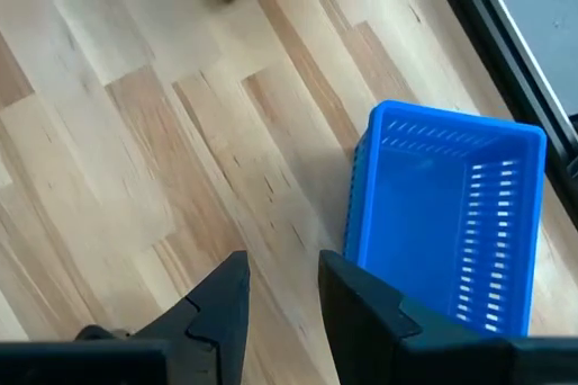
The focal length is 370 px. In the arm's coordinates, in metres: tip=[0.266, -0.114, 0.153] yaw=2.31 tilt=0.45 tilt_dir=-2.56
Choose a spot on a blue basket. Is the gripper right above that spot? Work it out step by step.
Blue basket: at (450, 220)
Going straight down, the gripper lands at: (248, 246)
Gap right in the picture ≈ 0.161 m
Gap up in the picture ≈ 0.021 m
Picture right, in the arm's axes = (cos(yaw), sin(yaw)) = (cos(2.31), sin(2.31)) = (-0.674, 0.739)
Picture up, in the arm's axes = (-sin(yaw), cos(yaw)) = (-0.739, -0.674)
Move = gap right × picture right + gap up × picture up = 0.161 × (-0.674, 0.739) + 0.021 × (-0.739, -0.674) = (-0.124, 0.105) m
Target = tip + move = (0.266, -0.114) + (-0.124, 0.105) = (0.142, -0.009) m
Length of the move = √((-0.124)² + 0.105²) = 0.162 m
Lined up (within 0.02 m)? 0.162 ≥ 0.02, so no
